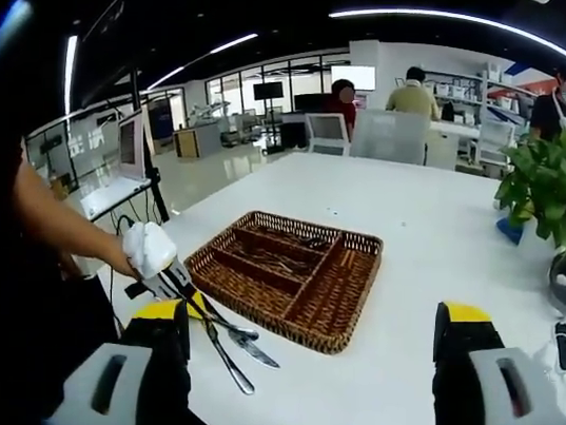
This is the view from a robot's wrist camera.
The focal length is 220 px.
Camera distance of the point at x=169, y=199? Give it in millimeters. Roughly 3069 mm from the viewpoint.
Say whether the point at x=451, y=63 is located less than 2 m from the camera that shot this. no
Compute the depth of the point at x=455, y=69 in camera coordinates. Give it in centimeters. Somewhere near 285.2 cm.
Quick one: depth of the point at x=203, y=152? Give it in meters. Somewhere near 5.010 m.
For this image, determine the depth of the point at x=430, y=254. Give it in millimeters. Around 451 mm.
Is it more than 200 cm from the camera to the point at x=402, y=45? yes
